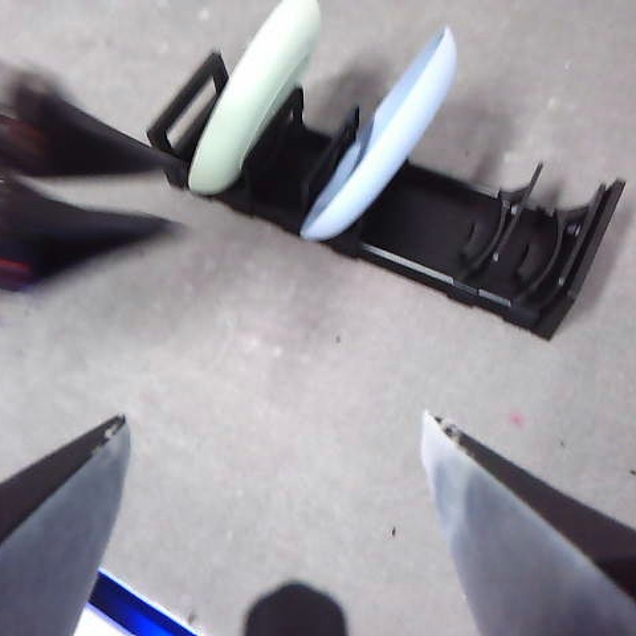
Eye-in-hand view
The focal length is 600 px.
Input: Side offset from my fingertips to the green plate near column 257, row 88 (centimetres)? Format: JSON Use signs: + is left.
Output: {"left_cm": 2.1}
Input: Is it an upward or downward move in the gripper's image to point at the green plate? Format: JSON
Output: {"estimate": "up"}
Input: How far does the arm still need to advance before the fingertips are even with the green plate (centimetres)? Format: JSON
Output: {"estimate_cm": 36.0}
